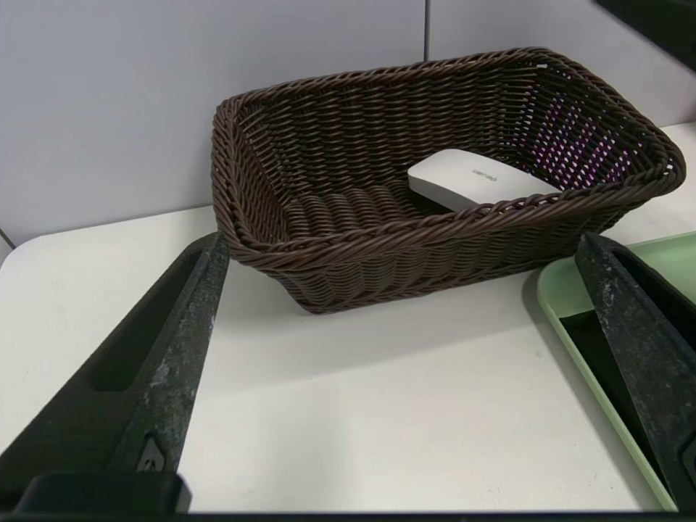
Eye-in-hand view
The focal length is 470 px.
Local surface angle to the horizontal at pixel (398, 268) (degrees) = 72
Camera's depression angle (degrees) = 45
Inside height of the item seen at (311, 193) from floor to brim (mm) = 95
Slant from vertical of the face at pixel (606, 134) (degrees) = 11
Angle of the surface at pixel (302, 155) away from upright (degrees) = 10
